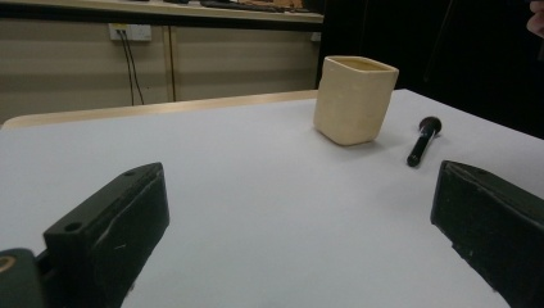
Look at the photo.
For the beige square cup at (354,99), the width is 3.8 inches.
